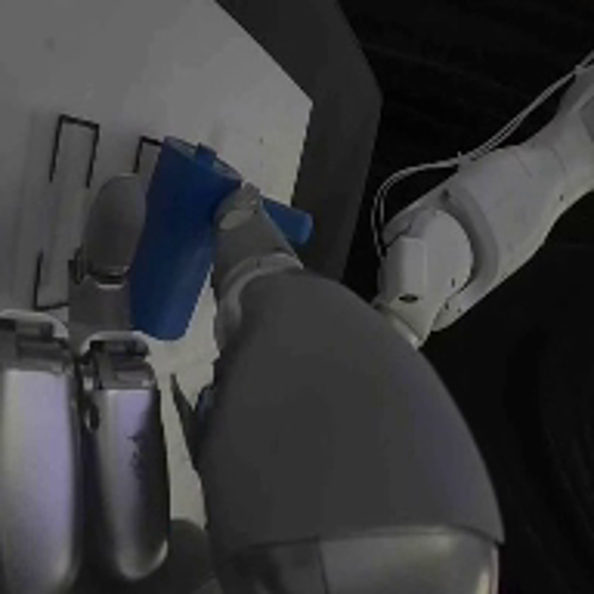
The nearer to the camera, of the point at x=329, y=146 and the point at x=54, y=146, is the point at x=54, y=146.
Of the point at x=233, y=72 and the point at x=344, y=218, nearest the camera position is the point at x=233, y=72.
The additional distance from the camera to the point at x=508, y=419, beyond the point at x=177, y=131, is 75 centimetres.
